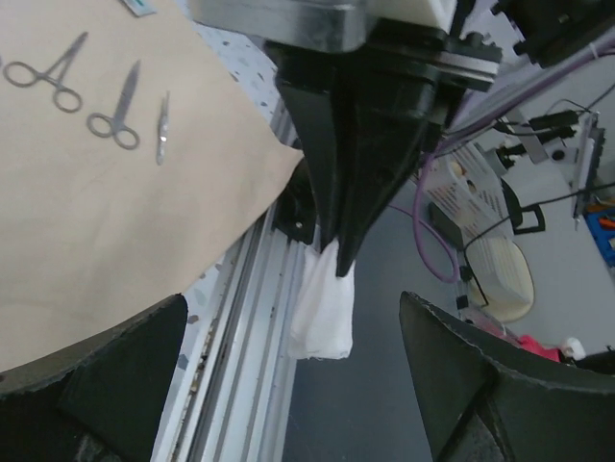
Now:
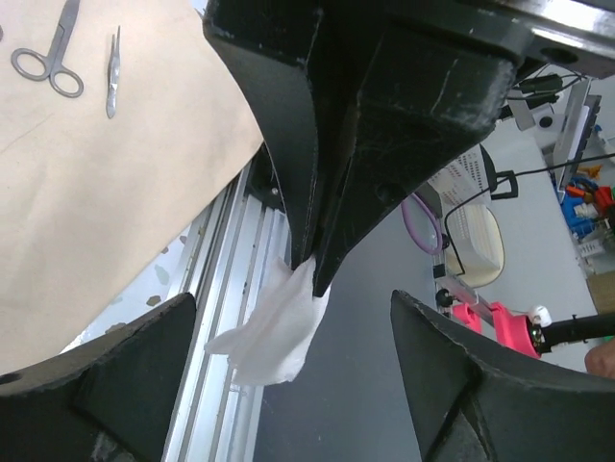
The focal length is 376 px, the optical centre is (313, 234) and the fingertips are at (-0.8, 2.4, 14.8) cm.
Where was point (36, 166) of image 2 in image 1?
[102, 205]
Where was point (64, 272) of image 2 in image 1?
[121, 292]
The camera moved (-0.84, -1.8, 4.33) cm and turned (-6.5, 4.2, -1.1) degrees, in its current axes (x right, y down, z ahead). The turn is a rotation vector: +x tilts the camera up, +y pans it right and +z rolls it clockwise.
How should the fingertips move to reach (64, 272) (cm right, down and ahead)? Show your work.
In image 1: (121, 292)
Lens distortion: small
Without the rotation = (121, 292) rotated by (6.5, -4.2, 1.1) degrees = (86, 246)
Parallax in y = 246 − 272 = -26 px
Pixels from centre = 246 − 234 = 12 px
Depth = (focal length × move down − pixels from centre × move ahead) / parallax = (376 × (-1.8) − 12 × 4.33) / (-26) = (-676.8 − 51.96) / (-26) = -728.76 / (-26) = 28.0 cm
Right of the camera ≈ -18.8 cm
Down from the camera ≈ 2.9 cm
From the fingertips = (right, down, depth) − fingertips = (-18.8, 2.9, 28.0) − (-0.8, 2.4, 14.8) = (-18.0, 0.5, 13.2) cm
Between the fingers? no
